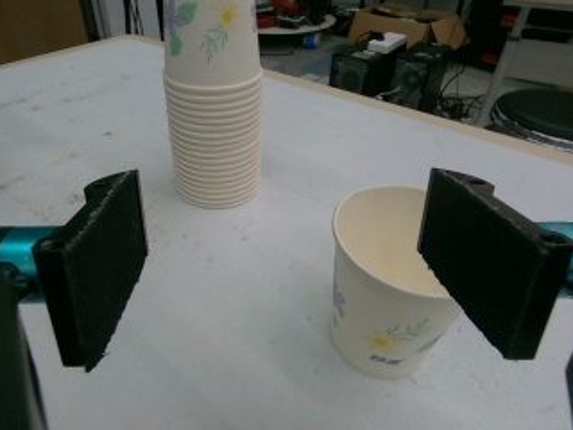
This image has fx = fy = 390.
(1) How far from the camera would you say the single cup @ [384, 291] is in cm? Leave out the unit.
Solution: 16.0
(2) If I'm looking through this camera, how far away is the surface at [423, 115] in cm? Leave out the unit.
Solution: 47.7
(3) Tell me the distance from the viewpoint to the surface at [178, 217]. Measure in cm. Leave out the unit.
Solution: 29.9
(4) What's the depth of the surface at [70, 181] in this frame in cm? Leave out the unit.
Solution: 32.7
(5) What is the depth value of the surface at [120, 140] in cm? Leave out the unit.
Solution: 39.0
